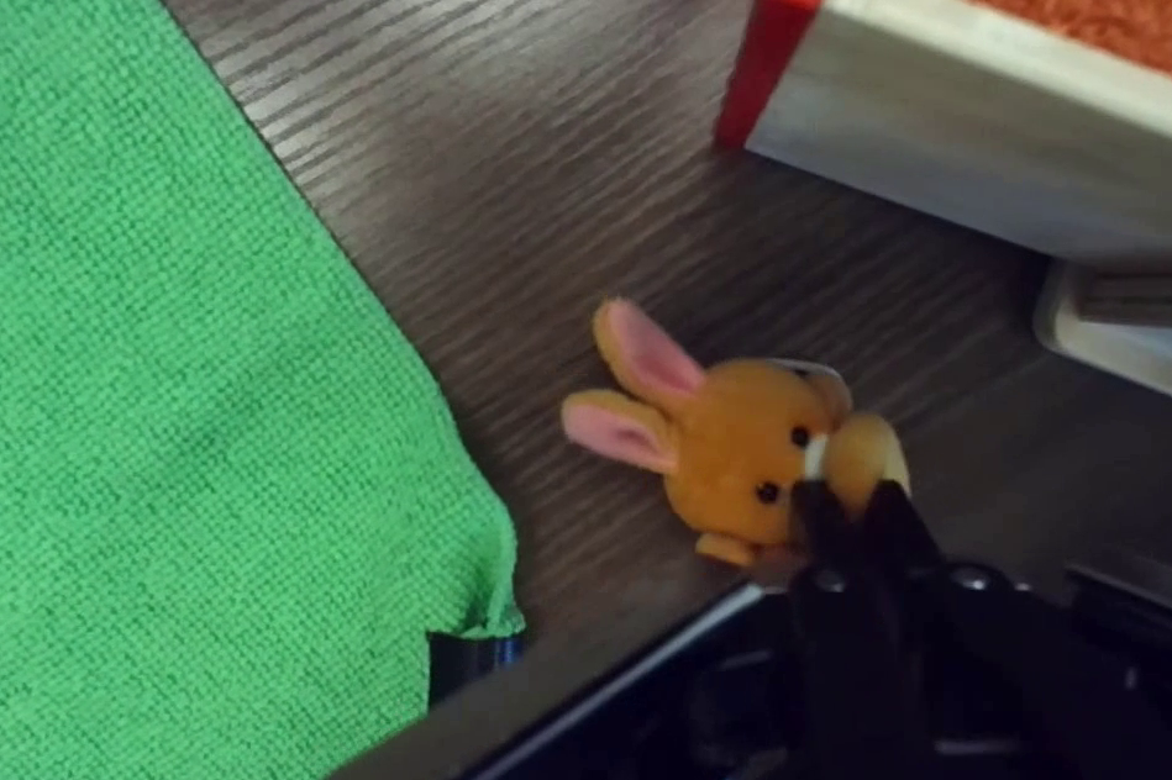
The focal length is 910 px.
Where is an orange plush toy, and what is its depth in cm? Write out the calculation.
Location: (741, 427)
Endpoints: (571, 396), (868, 496)
Span in pixels = sqrt((868 - 571)^2 + (496 - 396)^2) = 313 px
Actual span ≈ 6.0 cm
Depth = focal length * actual span / span in pixels = 910 * 6.0 / 313 = 17.4 cm
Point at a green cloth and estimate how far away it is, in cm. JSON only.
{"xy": [215, 520], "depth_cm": 18.6}
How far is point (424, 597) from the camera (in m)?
0.186
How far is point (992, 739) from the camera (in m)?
0.102
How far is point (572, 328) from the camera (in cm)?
18.8
